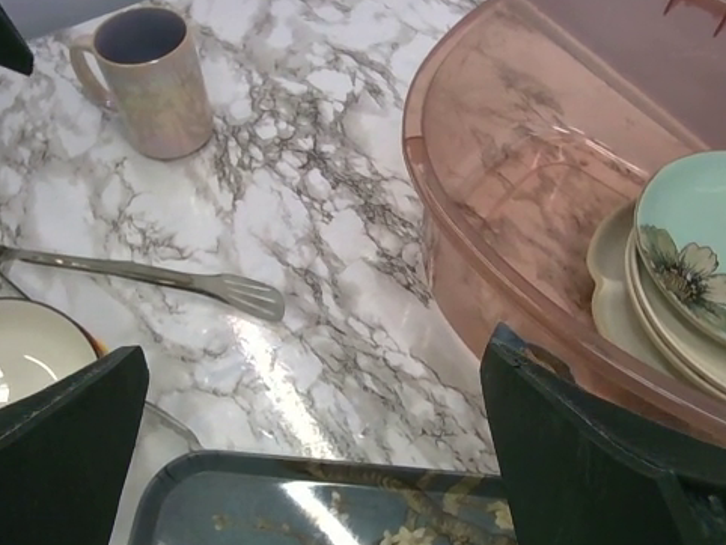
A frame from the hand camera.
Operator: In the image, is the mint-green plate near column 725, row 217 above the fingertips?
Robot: Yes.
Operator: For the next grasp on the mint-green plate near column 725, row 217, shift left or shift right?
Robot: Should be right.
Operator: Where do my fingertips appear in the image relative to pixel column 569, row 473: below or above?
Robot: In the image, the fingertips are above pixel column 569, row 473.
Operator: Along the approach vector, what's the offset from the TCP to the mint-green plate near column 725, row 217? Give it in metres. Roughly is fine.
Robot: Looks like 0.24 m.
